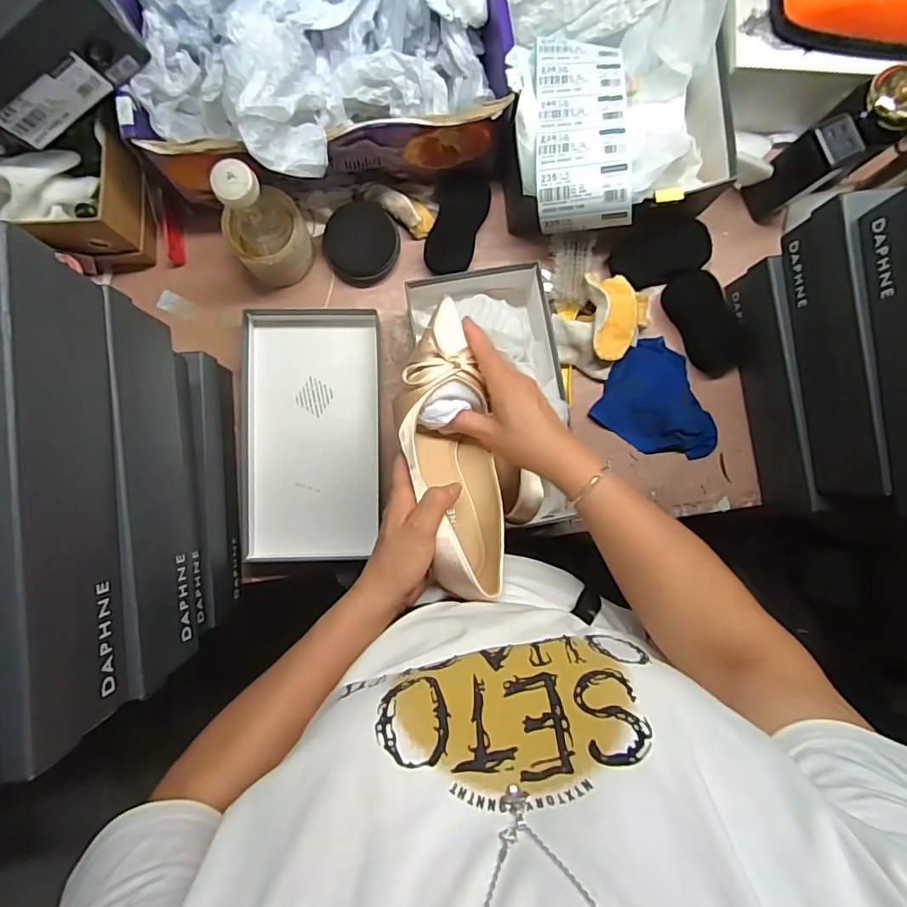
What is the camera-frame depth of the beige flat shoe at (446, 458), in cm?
45.1
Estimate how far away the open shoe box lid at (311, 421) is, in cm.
65.3
